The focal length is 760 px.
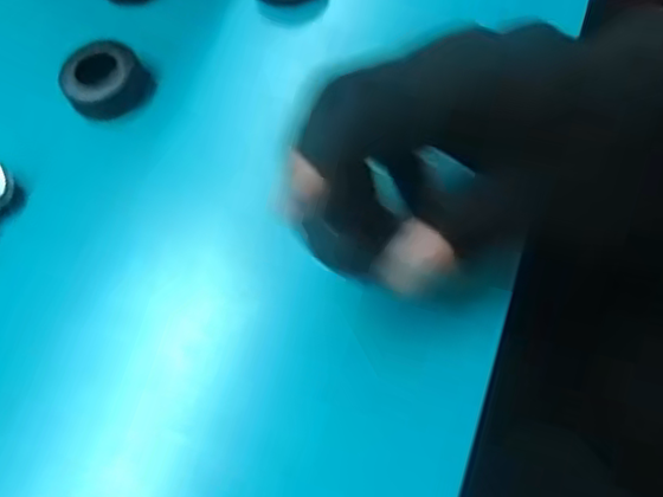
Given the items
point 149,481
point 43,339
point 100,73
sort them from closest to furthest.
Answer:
point 149,481 < point 43,339 < point 100,73

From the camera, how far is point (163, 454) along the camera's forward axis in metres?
0.287

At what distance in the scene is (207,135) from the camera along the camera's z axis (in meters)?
0.353

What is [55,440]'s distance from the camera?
0.295m

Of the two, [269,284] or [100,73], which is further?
[100,73]

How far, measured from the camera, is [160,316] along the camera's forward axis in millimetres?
312

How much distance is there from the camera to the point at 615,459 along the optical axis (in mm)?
578

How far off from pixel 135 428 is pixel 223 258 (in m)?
0.077

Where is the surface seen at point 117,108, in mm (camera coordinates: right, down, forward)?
(-103, -67, 371)

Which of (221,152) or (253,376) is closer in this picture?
(253,376)

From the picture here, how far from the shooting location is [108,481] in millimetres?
284

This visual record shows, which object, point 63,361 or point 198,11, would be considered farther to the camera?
point 198,11

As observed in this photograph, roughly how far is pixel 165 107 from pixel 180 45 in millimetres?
40

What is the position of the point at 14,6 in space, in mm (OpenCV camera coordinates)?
(-180, -137, 445)

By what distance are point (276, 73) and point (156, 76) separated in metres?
0.060

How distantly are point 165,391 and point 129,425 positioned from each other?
0.018m

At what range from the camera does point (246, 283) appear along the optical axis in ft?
1.019

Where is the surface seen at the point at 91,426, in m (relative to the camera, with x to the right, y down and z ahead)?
(-0.093, 0.070, 0.295)

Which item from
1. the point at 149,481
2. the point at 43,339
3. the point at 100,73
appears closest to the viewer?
the point at 149,481

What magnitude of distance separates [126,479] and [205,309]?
2.85 inches

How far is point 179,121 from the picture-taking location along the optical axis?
1.184 ft

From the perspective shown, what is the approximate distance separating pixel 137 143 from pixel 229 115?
4.4cm

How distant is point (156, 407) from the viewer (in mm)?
296
